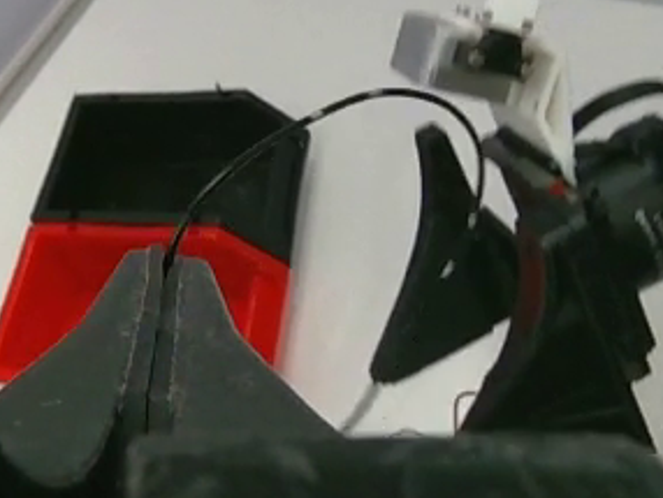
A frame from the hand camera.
1. Which of the two, the spot at (17, 415) or the spot at (179, 107), is further from the camera? Reply in plain English.
The spot at (179, 107) is further away.
2. What depth would a depth sensor at the camera report for the spot at (297, 371)? I need it in m. Reply in plain English.
That's 0.619 m.
3. what is distance of the spot at (66, 258) to the camera
I need it in m. Reply in plain English.
About 0.626 m from the camera.
4. Is the camera more than 0.1 m away from the spot at (518, 79)?
Yep.
5. Identify whichever of the spot at (513, 10) and the spot at (96, 228) lies farther from the camera. Reply in plain English.
The spot at (96, 228) is further.
